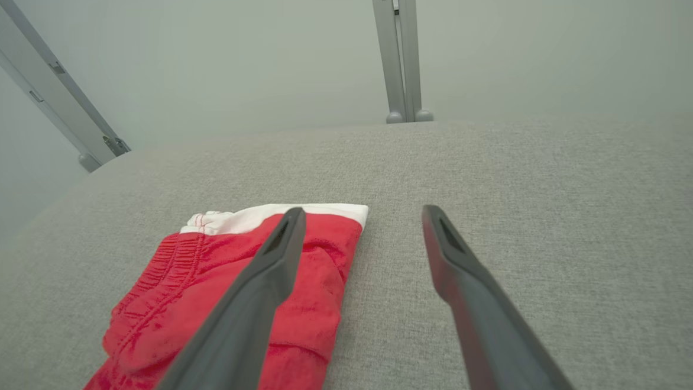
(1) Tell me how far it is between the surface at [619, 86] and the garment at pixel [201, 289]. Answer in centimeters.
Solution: Roughly 72 centimeters
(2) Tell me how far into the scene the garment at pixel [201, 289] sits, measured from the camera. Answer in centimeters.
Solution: Roughly 18 centimeters
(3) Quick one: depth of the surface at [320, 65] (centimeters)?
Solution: Roughly 65 centimeters
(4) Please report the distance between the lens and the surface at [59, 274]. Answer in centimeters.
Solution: Roughly 30 centimeters
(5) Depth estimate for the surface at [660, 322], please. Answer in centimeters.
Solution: Roughly 15 centimeters
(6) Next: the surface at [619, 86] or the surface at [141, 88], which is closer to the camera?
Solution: The surface at [619, 86]
